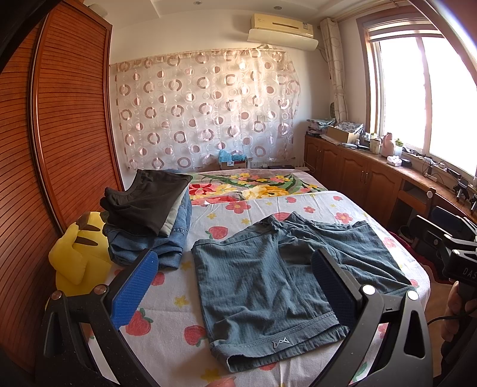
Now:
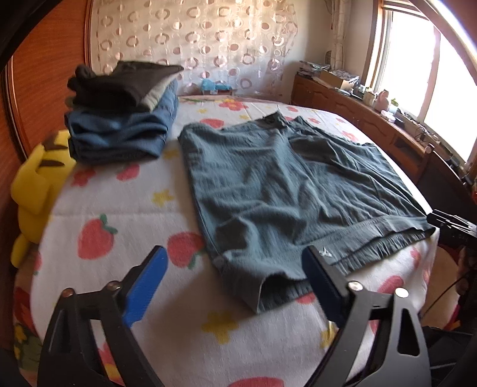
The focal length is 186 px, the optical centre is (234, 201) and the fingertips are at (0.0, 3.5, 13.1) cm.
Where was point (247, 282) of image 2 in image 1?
[222, 358]
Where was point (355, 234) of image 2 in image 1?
[315, 325]
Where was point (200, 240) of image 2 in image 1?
[204, 330]
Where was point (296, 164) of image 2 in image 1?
[278, 271]
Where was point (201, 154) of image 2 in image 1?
[207, 270]
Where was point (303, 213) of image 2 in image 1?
[272, 315]
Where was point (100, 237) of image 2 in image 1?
[141, 323]
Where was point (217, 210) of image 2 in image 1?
[215, 313]
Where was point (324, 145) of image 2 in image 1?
[306, 248]
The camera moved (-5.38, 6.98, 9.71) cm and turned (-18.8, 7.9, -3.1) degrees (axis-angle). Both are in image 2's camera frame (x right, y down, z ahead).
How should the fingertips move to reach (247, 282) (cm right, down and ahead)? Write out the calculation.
In image 1: (222, 358)
Lens distortion: too large to triangulate
Depth ≈ 10.3 cm
Right of the camera ≈ 0.8 cm
Down from the camera ≈ 4.9 cm
Offset = (right, down, depth) - fingertips = (0.8, 4.9, 10.3) - (0.0, 3.5, 13.1) = (0.8, 1.4, -2.8) cm
If I closed now, would that point be between the fingertips? maybe
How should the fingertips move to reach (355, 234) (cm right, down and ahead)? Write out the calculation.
In image 1: (315, 325)
Lens distortion: noticeable, but triangulation still works here
Without the rotation = (315, 325) rotated by (18.8, -7.9, 3.1) degrees = (273, 250)
Parallax in x = 273 - 355 = -82 px
Pixels from centre = 273 - 234 = 39 px
Depth = (focal length * move right - pixels from centre * move ahead) / parallax = (186 * (-5.38) - 39 * 9.71) / (-82) = (-1000.68 - 378.69) / (-82) = -1379.37 / (-82) = 16.8 cm
Right of the camera ≈ 13.2 cm
Down from the camera ≈ 3.6 cm
Offset = (right, down, depth) - fingertips = (13.2, 3.6, 16.8) - (0.0, 3.5, 13.1) = (13.2, 0.1, 3.7) cm
If I closed now, would that point be between the fingertips? no
